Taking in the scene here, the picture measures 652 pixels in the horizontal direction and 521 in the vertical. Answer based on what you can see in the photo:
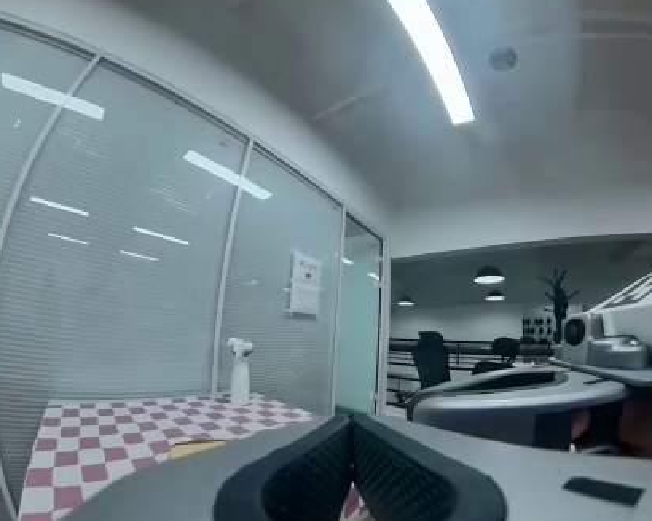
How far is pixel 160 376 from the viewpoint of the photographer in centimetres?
97.1

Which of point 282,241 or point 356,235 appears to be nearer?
point 282,241

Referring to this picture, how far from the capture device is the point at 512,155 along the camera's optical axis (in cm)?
215.2

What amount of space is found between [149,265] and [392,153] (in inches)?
101.29

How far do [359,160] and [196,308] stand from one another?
7.711 feet

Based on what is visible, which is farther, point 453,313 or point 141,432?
point 453,313

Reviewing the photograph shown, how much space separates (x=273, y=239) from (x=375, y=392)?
2083mm

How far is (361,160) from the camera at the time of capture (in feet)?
9.16

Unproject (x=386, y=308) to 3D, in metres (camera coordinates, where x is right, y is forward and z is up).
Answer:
(0.733, 2.808, -0.575)

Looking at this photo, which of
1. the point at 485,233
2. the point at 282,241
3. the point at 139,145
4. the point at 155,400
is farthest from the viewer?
the point at 485,233

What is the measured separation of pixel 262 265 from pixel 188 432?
1.07 metres

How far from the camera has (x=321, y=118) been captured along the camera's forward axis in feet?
7.26

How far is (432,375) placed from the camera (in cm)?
204.3

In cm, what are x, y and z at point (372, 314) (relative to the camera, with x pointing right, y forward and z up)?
(52.2, 263.6, -61.2)

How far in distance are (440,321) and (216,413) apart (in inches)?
165.76

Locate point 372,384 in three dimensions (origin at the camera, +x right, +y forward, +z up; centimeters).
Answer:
(51.6, 247.5, -141.3)

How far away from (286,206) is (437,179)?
6.990 ft

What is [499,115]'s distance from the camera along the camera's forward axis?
1.80 m

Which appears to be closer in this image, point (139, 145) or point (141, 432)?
point (141, 432)

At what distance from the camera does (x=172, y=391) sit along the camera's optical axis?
99.6 cm

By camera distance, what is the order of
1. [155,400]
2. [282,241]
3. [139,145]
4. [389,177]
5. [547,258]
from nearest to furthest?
[155,400] → [139,145] → [282,241] → [389,177] → [547,258]

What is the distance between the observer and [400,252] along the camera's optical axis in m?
2.98

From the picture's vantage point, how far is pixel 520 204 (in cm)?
220.0
